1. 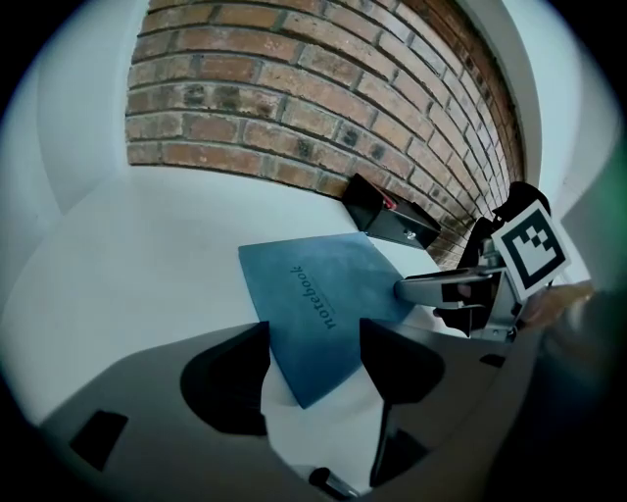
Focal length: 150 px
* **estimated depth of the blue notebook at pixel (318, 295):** 12.2 centimeters
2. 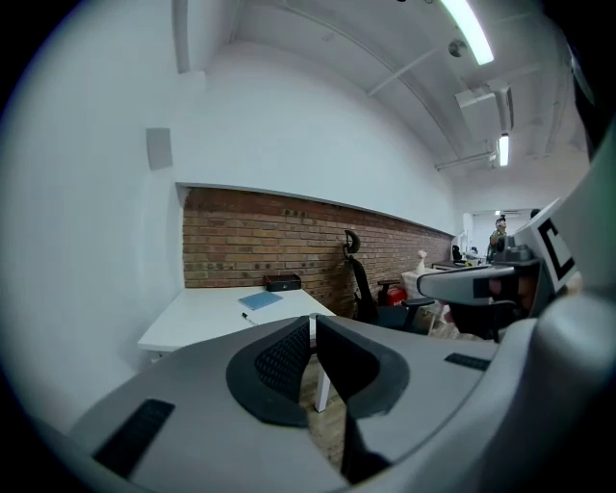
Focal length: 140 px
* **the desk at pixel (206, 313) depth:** 54.7 centimeters
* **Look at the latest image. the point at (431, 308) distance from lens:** 123.7 centimeters
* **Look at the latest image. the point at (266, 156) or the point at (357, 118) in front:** The point at (266, 156)
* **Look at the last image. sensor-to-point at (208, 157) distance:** 69.4 centimeters
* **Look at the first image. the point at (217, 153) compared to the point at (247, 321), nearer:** The point at (247, 321)
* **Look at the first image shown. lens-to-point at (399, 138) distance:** 28.0 centimeters
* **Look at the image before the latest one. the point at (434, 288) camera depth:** 12.8 centimeters
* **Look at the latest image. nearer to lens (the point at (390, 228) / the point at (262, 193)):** The point at (262, 193)
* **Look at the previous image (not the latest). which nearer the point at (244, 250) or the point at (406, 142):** The point at (244, 250)
